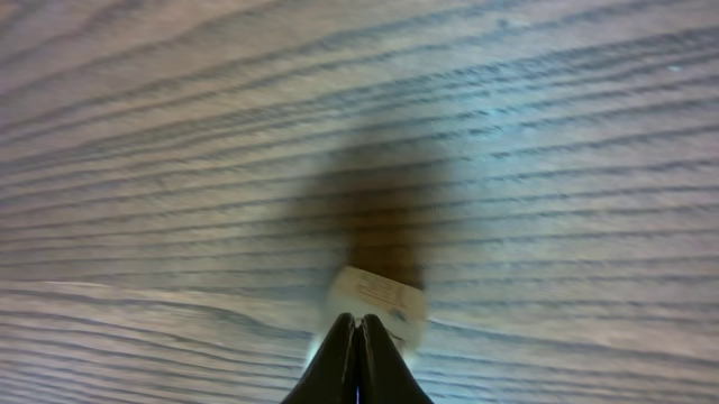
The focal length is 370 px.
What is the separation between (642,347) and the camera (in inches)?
4.78

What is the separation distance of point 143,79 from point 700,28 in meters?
0.196

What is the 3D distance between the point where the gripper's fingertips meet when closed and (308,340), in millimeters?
52

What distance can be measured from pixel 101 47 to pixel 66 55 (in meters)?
0.017

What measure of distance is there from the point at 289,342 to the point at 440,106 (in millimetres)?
105

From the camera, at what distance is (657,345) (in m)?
0.121

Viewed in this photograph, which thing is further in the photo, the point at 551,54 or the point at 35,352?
the point at 35,352

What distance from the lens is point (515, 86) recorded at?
0.404ft

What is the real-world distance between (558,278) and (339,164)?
0.283 ft

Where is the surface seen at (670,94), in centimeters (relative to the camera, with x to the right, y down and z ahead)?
(10.1, -3.4, 11.6)

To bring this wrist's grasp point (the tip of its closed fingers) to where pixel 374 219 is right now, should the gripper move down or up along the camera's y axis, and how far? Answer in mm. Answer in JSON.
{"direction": "up", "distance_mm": 28}

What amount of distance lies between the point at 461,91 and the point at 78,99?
15.4cm

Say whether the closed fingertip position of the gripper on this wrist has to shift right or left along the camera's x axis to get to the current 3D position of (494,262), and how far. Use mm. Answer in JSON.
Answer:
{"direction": "right", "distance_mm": 49}

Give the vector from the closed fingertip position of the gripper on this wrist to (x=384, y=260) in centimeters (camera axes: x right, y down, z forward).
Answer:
(1.1, -1.3, 3.9)

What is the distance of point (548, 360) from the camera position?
0.126m

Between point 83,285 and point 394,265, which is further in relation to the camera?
point 83,285

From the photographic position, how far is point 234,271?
143mm

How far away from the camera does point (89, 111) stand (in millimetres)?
149

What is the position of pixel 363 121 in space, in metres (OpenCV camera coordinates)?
(0.003, -0.028, 0.132)

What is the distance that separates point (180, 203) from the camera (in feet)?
0.475

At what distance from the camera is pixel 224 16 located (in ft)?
0.453

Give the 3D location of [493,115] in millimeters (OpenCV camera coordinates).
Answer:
(47, -29, 125)

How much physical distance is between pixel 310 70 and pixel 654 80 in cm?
11.5

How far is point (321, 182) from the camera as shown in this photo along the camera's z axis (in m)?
0.135
